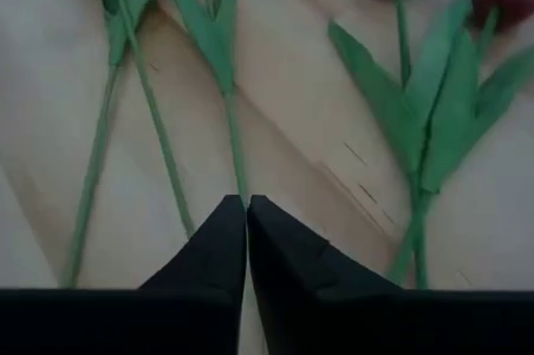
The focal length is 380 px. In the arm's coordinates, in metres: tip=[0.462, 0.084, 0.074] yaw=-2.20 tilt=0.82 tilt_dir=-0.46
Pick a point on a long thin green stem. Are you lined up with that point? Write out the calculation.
Long thin green stem: at (229, 99)
Going straight down, the gripper lands at: (264, 254)
Error right in the picture ≈ -0.014 m
Error up in the picture ≈ 0.086 m
Picture right, in the arm's axes = (cos(yaw), sin(yaw)) = (cos(-2.20), sin(-2.20)) = (-0.589, -0.808)
Picture up, in the arm's axes = (-sin(yaw), cos(yaw)) = (0.808, -0.589)
Move = error right × picture right + error up × picture up = -0.014 × (-0.589, -0.808) + 0.086 × (0.808, -0.589) = (0.078, -0.039) m
Target = tip + move = (0.462, 0.084) + (0.078, -0.039) = (0.540, 0.045) m
Length of the move = √(0.078² + (-0.039)²) = 0.087 m
Lined up (within 0.02 m)? 0.087 ≥ 0.02, so no
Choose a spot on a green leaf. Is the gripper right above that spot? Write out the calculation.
Green leaf: at (427, 73)
Going straight down, the gripper lands at: (264, 254)
Error right in the picture ≈ 0.088 m
Error up in the picture ≈ 0.086 m
Picture right, in the arm's axes = (cos(yaw), sin(yaw)) = (cos(-2.20), sin(-2.20)) = (-0.589, -0.808)
Picture up, in the arm's axes = (-sin(yaw), cos(yaw)) = (0.808, -0.589)
Move = error right × picture right + error up × picture up = 0.088 × (-0.589, -0.808) + 0.086 × (0.808, -0.589) = (0.018, -0.122) m
Target = tip + move = (0.462, 0.084) + (0.018, -0.122) = (0.480, -0.038) m
Length of the move = √(0.018² + (-0.122)²) = 0.123 m
Lined up (within 0.02 m)? 0.123 ≥ 0.02, so no
